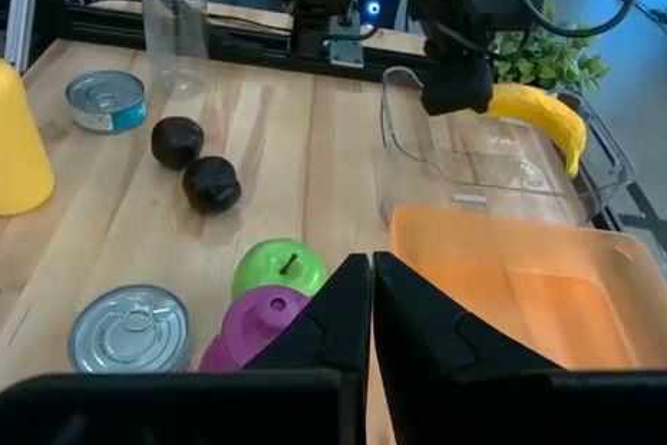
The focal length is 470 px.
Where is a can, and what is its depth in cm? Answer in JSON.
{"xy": [131, 333], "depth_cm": 35.1}
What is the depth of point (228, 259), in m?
0.45
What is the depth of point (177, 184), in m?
0.50
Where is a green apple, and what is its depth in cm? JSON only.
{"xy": [281, 261], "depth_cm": 36.9}
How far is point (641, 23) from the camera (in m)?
3.53
